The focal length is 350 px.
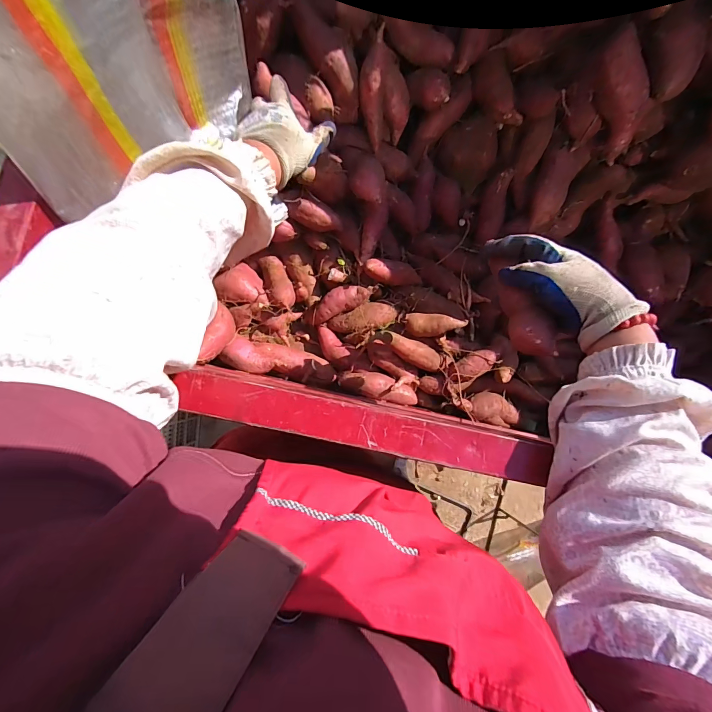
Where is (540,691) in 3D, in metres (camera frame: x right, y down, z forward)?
(0.086, 0.156, 0.164)

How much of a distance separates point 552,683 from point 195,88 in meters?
0.60

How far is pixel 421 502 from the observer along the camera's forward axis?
35.5 cm

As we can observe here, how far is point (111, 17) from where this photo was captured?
0.30m

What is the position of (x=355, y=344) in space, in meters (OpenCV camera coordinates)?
(0.000, -0.020, 0.636)

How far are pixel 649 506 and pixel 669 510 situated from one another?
0.01 meters

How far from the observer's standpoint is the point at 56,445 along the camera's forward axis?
0.15 meters

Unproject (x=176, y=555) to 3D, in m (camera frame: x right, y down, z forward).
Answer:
(-0.077, 0.085, 0.151)

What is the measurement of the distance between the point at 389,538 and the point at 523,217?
2.009 feet

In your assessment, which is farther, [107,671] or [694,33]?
[694,33]

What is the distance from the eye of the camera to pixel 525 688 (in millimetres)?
165

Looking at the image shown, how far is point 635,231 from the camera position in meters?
0.63

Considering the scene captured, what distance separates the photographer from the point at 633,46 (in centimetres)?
46.7

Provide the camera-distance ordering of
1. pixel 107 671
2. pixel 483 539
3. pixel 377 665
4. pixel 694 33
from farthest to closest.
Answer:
pixel 483 539 > pixel 694 33 > pixel 377 665 > pixel 107 671

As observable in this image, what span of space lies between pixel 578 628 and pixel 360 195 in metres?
0.56

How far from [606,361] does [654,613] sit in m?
0.18

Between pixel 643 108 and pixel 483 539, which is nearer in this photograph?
pixel 643 108

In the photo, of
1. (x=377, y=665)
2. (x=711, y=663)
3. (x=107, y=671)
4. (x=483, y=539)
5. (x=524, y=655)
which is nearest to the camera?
(x=107, y=671)

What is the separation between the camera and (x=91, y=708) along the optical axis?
104mm

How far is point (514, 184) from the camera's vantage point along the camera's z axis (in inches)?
24.69

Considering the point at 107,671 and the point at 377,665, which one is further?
the point at 377,665

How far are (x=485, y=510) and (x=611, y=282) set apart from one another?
1180 millimetres

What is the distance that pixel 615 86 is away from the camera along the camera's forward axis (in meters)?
0.48
